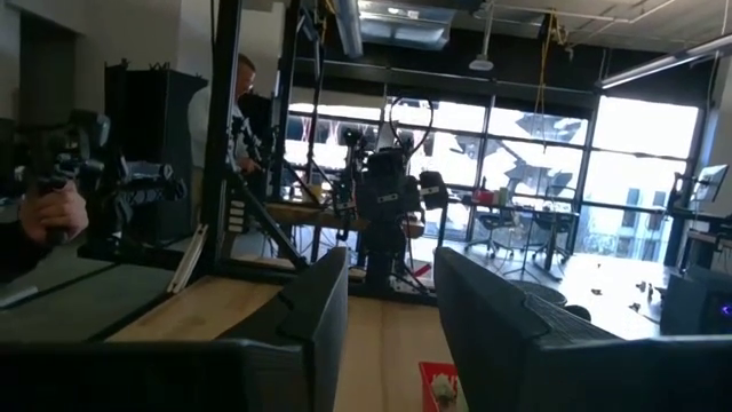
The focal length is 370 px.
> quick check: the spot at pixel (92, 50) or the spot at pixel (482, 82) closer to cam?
The spot at pixel (92, 50).
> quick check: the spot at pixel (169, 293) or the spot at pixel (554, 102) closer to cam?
The spot at pixel (169, 293).
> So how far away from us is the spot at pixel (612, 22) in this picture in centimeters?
~392 centimetres.
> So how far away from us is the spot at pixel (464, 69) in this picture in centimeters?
~446 centimetres.
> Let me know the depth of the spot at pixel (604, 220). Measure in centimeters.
~427 centimetres.
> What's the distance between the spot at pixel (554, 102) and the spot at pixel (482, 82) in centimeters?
~87 centimetres.
